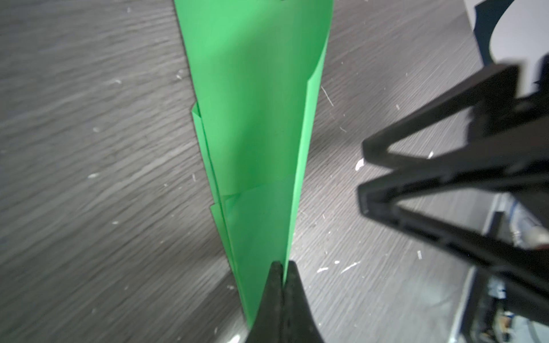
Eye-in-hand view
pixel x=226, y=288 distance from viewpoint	97 millimeters
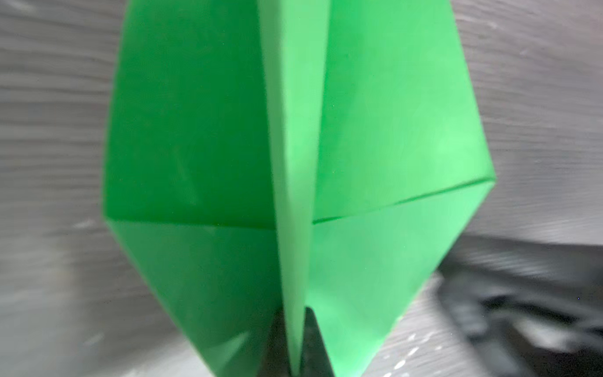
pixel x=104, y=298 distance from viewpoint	85 millimeters
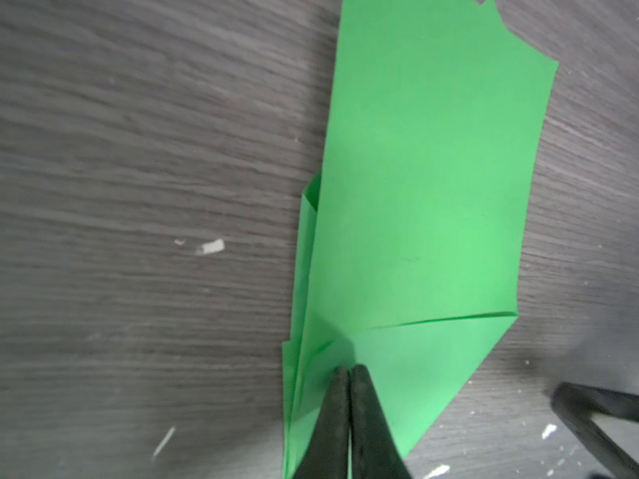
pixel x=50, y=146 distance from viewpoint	69 millimeters
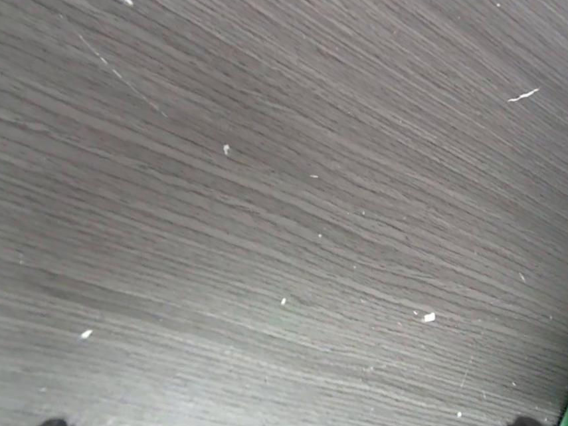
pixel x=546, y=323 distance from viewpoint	234 millimeters
